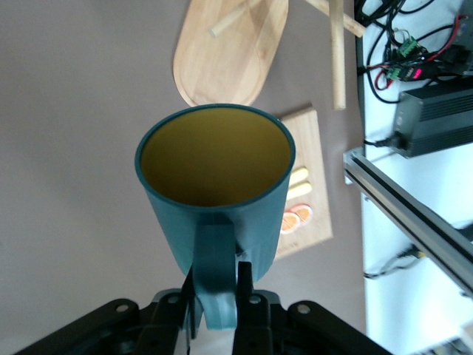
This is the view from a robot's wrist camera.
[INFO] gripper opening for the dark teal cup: 7.1cm.
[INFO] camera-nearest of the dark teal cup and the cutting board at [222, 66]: The dark teal cup.
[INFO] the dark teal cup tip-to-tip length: 11.2cm.
